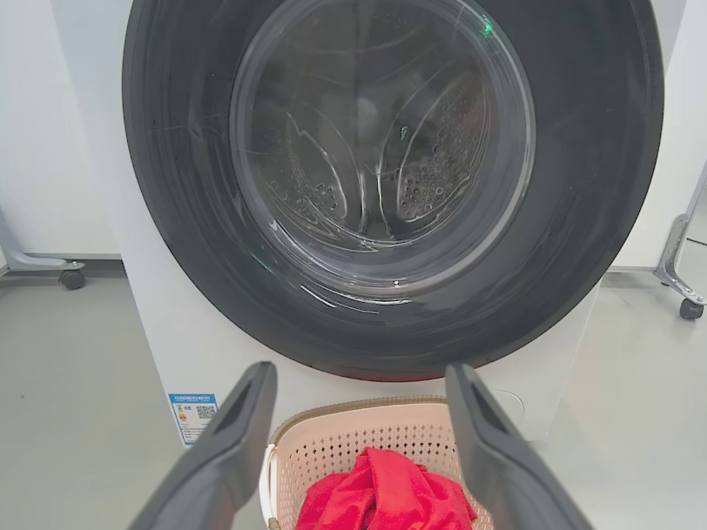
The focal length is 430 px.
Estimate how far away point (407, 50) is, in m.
0.406
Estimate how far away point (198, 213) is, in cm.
42.7
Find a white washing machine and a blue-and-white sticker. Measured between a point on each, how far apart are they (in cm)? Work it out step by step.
White washing machine: pixel (373, 157), depth ~ 47.4 cm
Blue-and-white sticker: pixel (191, 405), depth ~ 58.7 cm
Offset in the image plane ~ 38.9 cm
Depth offset = 58.7 - 47.4 = 11.3 cm
Total distance = sqrt(offset in the image plane**2 + depth offset**2) = sqrt(38.9**2 + 11.3**2) = 40.5 cm
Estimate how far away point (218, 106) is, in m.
0.401
